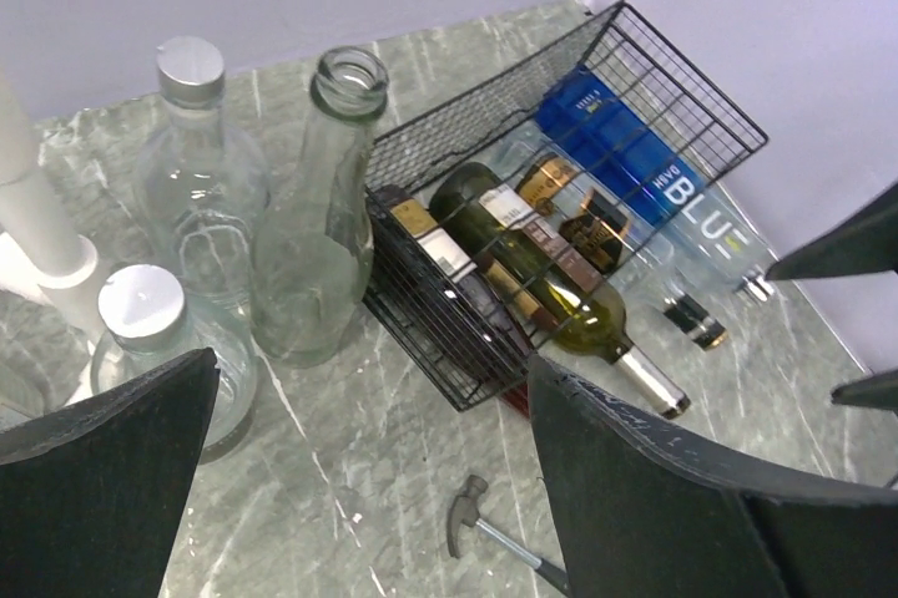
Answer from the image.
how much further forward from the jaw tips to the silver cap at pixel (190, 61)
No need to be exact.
7 inches

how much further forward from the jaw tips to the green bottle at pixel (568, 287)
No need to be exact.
9 inches

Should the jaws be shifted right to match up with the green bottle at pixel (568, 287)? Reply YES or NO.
YES

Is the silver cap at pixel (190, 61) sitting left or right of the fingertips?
Left

